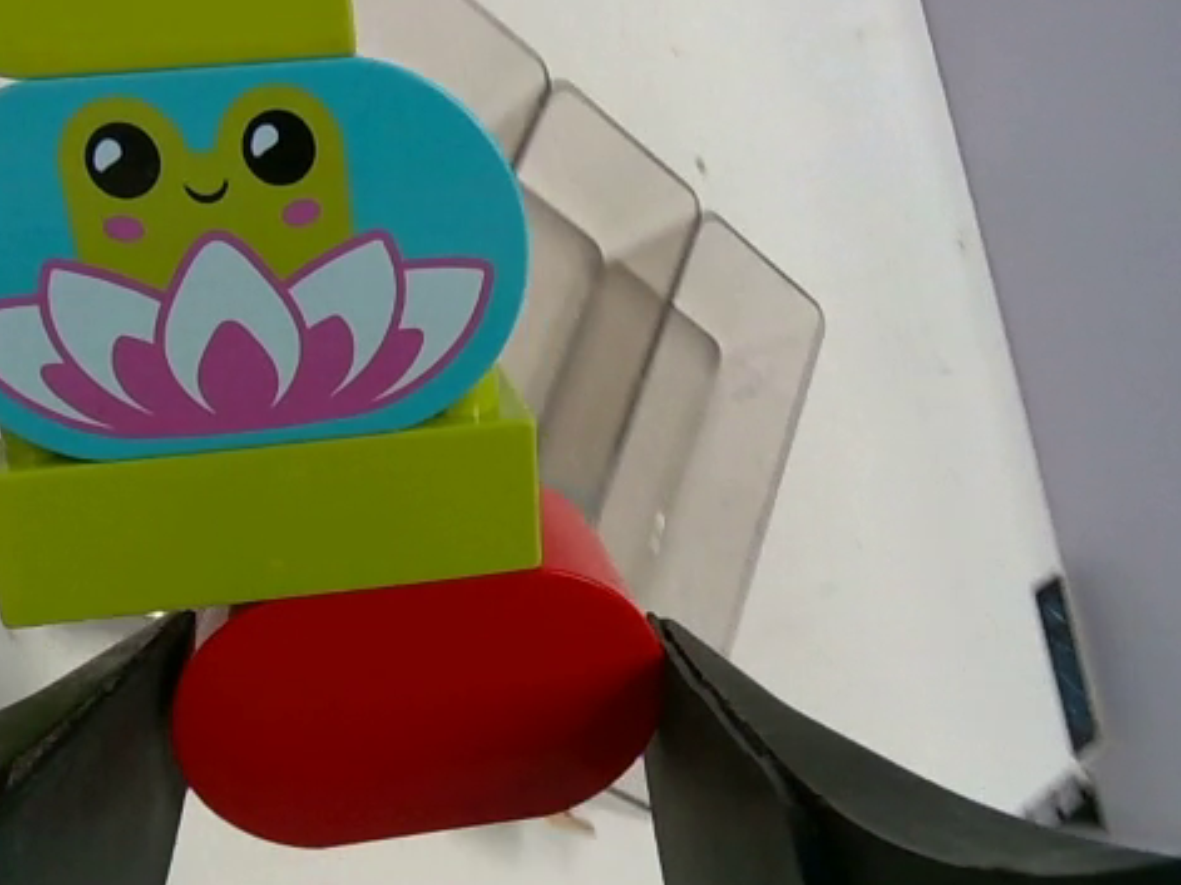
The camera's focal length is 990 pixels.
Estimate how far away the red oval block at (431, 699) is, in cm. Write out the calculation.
Actual size: about 6.1 cm
Endpoints: (196, 790), (643, 617)
Size in pixels = sqrt((643 - 196)^2 + (790 - 617)^2) = 479 px
Depth = focal length * actual size / size in pixels = 990 * 6.1 / 479 = 12.6 cm
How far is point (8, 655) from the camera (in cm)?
30.2
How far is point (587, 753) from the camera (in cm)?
13.2
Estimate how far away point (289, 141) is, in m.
0.093
